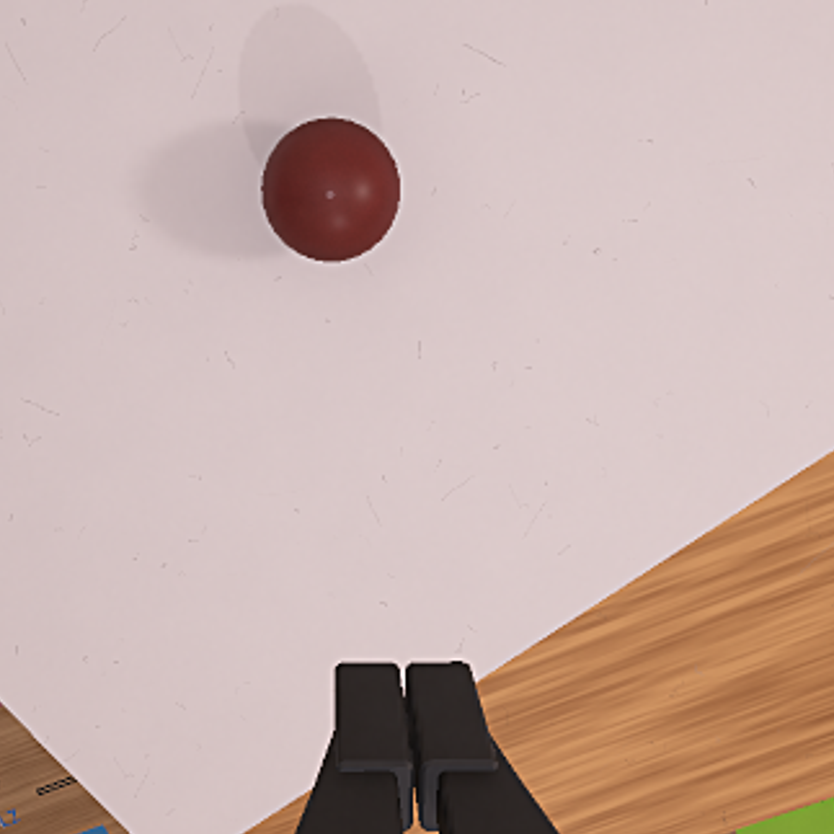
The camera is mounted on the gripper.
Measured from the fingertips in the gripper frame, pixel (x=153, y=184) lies 9 centimetres to the left, 6 centimetres up and 33 centimetres forward.
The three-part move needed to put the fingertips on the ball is 1 centimetre to the left, 6 centimetres up and 27 centimetres forward.
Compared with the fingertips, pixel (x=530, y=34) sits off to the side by 7 centimetres to the right.
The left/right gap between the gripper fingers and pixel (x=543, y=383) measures 9 centimetres to the right.
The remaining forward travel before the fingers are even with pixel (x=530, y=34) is 32 centimetres.
